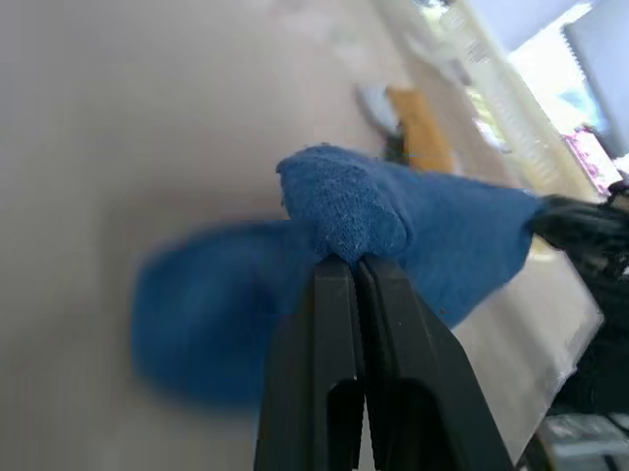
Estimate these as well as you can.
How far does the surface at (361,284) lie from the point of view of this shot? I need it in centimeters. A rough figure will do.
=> The surface at (361,284) appears at a camera distance of 8cm.
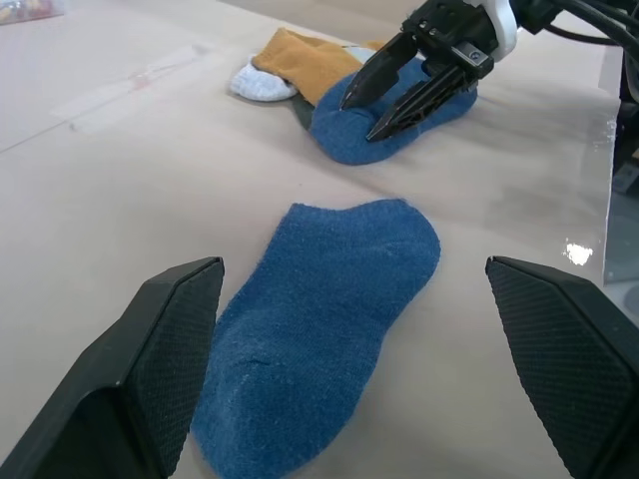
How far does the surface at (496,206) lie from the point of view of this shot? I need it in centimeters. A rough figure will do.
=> The surface at (496,206) appears at a camera distance of 26cm.
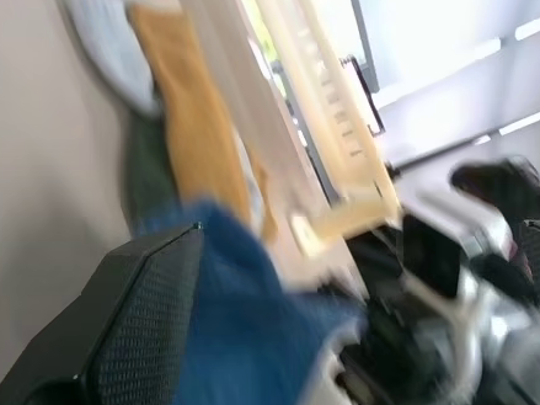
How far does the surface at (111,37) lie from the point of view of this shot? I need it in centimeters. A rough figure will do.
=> The surface at (111,37) appears at a camera distance of 23cm.
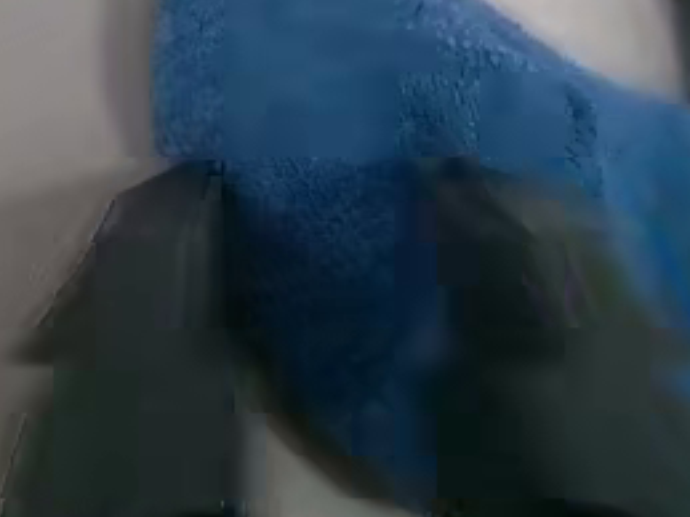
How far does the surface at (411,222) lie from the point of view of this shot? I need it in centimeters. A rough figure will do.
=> The surface at (411,222) appears at a camera distance of 10cm.
